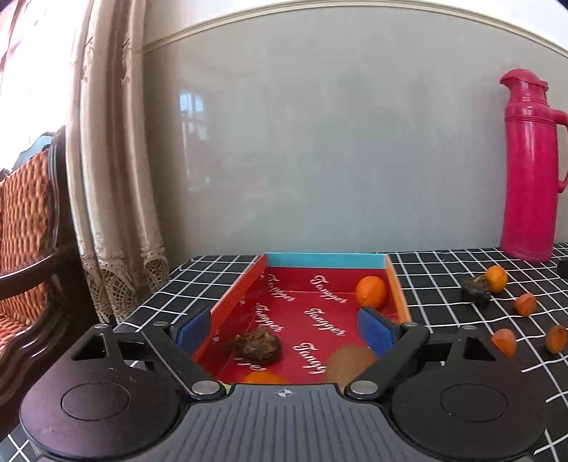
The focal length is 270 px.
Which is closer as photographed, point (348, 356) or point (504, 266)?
point (348, 356)

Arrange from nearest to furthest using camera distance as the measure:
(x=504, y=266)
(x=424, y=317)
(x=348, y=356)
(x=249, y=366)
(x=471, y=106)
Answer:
(x=348, y=356), (x=249, y=366), (x=424, y=317), (x=504, y=266), (x=471, y=106)

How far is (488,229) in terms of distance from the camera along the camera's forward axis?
46.0 cm

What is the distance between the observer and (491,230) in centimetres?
45.9

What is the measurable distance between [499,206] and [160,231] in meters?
0.789

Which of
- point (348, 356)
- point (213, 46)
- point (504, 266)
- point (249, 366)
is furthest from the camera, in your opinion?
point (213, 46)

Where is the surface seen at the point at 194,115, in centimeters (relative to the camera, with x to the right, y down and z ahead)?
(-19.7, -25.5, 53.1)

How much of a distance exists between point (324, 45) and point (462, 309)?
1.707ft

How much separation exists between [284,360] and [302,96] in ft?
1.511

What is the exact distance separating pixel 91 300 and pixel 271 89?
2.115 ft

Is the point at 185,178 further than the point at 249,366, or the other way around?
the point at 185,178

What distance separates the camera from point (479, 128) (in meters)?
0.419

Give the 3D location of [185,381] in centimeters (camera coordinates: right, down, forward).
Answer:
(-2.6, 4.0, 6.0)

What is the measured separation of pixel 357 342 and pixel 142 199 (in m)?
0.494

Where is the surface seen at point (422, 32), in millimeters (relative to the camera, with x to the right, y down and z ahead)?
(286, -421, 391)

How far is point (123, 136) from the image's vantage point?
1.574 ft

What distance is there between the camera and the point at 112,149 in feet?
1.539

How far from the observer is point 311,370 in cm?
21.4

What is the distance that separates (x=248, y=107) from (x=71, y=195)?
0.419 metres

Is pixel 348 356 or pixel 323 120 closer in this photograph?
pixel 348 356

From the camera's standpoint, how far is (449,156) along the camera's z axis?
45.0 centimetres

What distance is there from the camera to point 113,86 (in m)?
0.439

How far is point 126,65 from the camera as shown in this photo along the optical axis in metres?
0.431
